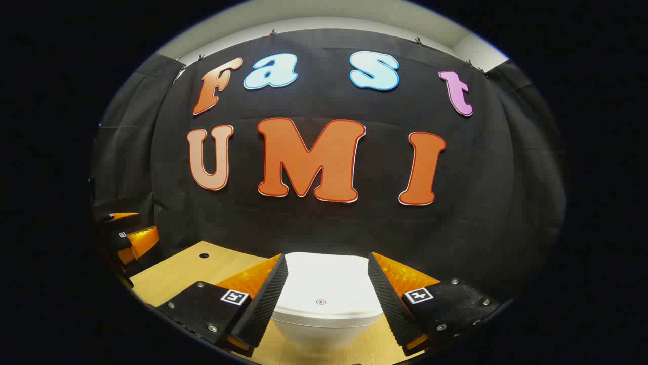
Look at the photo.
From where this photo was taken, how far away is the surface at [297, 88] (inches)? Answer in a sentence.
The surface at [297, 88] has a depth from the camera of 18.2in.

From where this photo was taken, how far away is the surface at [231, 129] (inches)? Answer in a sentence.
The surface at [231, 129] has a depth from the camera of 19.9in.

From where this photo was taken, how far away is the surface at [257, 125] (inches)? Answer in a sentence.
The surface at [257, 125] has a depth from the camera of 19.5in.

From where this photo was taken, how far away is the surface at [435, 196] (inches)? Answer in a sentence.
The surface at [435, 196] has a depth from the camera of 19.6in.

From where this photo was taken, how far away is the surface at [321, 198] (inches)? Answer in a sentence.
The surface at [321, 198] has a depth from the camera of 21.1in.

